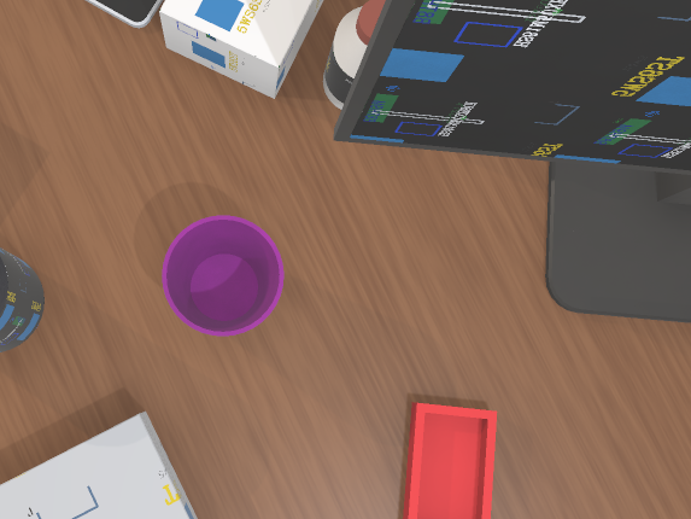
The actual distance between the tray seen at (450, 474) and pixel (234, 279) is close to 21 cm.
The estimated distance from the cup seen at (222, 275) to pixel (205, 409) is 10 cm.
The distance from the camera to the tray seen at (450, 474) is 62 cm.
